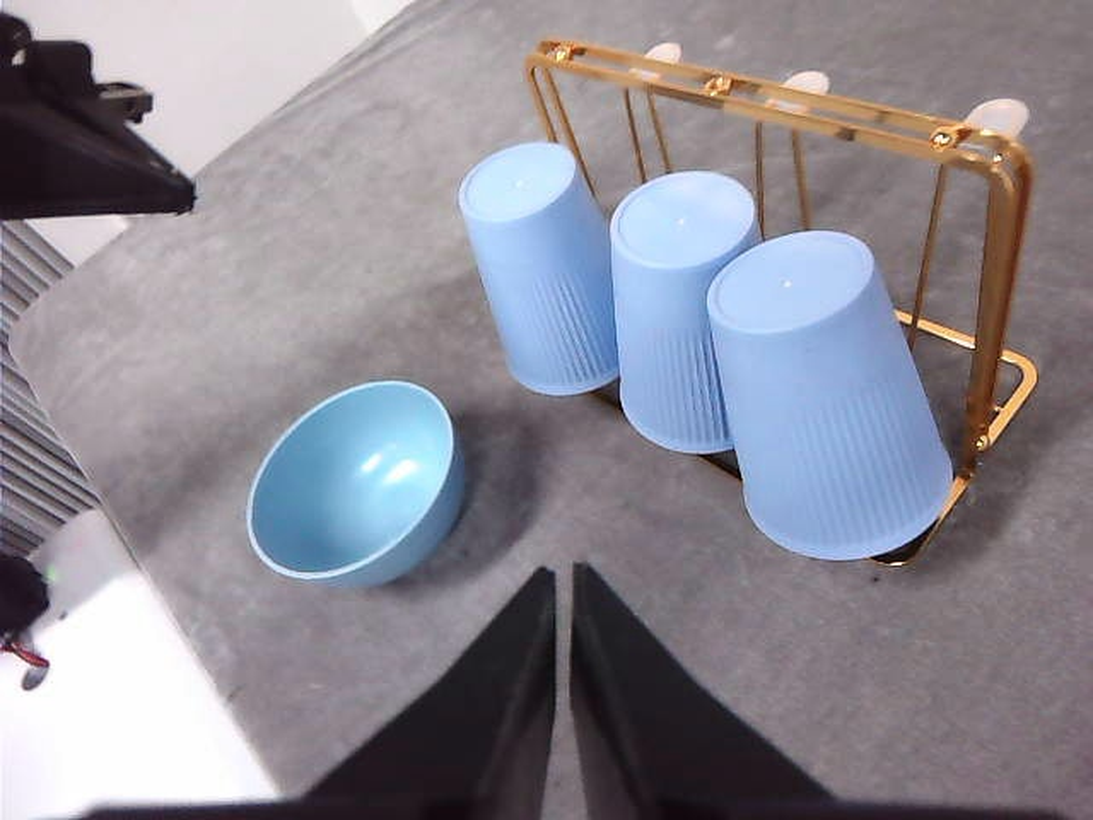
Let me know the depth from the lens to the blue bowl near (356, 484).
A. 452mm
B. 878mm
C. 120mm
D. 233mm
A.

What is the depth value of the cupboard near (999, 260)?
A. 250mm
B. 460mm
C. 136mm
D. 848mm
A.

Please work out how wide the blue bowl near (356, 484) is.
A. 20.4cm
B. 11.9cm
B.

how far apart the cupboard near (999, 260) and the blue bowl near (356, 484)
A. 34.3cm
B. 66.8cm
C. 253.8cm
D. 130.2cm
A.

